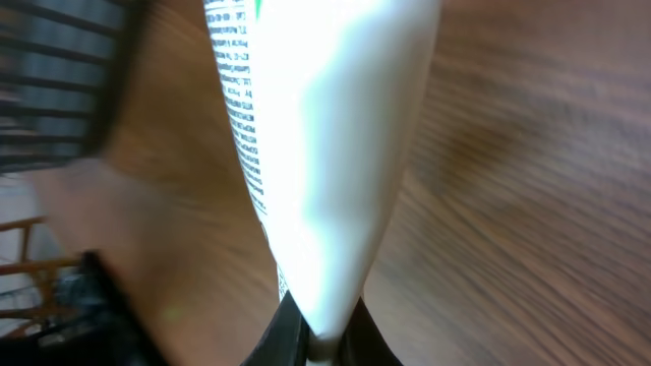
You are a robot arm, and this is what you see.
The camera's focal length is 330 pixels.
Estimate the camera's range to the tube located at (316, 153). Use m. Its depth is about 0.069 metres.
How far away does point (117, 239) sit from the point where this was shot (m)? 0.461 metres from the camera.
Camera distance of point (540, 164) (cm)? Close to 20.6 centimetres.
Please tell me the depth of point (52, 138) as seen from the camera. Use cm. Depth: 40.1 centimetres.
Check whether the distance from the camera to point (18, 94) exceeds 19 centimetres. Yes
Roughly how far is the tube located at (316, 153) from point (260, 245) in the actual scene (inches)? Roughly 10.7 inches.
